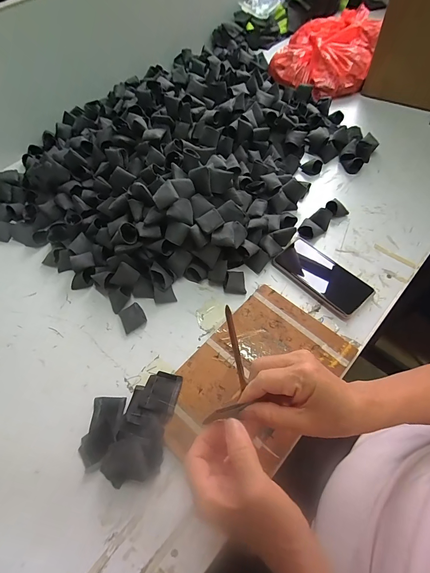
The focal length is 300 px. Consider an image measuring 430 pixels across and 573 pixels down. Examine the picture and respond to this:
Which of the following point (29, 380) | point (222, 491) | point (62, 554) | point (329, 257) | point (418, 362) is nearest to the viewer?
point (222, 491)

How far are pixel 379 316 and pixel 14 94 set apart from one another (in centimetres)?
120.0

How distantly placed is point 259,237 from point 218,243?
0.273 ft

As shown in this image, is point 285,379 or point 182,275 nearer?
point 285,379

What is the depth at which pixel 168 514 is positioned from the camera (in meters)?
0.353

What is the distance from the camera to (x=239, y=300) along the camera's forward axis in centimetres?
50.0

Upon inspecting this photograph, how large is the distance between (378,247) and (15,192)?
748 millimetres

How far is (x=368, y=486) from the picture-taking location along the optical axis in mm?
319

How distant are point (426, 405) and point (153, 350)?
0.355m

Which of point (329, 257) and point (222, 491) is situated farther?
point (329, 257)

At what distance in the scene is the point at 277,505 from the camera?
0.659 feet

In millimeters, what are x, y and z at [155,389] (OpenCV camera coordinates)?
(-81, 145, 415)

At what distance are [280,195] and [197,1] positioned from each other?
739mm

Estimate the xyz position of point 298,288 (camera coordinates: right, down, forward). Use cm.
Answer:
(14.1, 0.4, 49.6)

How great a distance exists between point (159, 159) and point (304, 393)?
506 mm

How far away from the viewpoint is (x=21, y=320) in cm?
52.1

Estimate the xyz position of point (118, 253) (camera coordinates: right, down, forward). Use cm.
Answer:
(-15.5, -5.1, 49.5)

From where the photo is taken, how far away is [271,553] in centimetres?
20.1

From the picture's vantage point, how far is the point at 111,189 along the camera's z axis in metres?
0.577

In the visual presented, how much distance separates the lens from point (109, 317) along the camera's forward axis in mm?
508

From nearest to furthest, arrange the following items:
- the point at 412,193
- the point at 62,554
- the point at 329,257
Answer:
the point at 62,554 → the point at 329,257 → the point at 412,193

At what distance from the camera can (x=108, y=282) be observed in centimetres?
51.4
